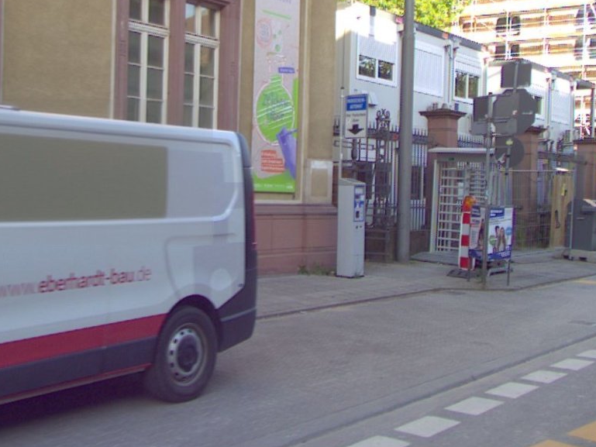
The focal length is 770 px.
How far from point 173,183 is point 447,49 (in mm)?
17510

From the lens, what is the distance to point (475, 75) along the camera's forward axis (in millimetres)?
23904

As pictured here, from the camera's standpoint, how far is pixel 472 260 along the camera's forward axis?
14870mm

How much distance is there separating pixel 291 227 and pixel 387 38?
7.42 m

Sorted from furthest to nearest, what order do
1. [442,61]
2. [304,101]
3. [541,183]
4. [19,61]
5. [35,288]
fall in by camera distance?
[541,183]
[442,61]
[304,101]
[19,61]
[35,288]

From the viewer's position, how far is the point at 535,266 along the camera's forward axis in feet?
55.0

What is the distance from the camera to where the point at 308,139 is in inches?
548

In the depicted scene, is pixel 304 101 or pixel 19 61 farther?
pixel 304 101

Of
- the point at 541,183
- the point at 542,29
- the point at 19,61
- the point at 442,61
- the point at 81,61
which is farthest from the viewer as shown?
the point at 542,29

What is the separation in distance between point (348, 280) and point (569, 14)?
50431 mm

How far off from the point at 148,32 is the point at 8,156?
753 cm

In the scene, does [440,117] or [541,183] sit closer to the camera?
[440,117]

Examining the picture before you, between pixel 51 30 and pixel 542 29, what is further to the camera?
pixel 542 29

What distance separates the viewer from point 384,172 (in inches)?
660

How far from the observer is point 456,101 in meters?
22.1

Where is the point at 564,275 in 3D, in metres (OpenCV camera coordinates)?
(4.83, 0.91, 15.10)

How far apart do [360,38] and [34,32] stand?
10077 millimetres

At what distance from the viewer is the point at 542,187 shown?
24.3 metres

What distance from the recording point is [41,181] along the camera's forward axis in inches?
173

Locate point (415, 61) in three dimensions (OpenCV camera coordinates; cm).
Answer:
(291, -397, 2012)

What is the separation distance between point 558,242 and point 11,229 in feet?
57.7

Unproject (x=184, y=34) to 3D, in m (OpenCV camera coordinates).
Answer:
(-1.73, -2.75, 11.42)

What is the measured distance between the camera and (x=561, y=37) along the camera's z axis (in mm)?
57656
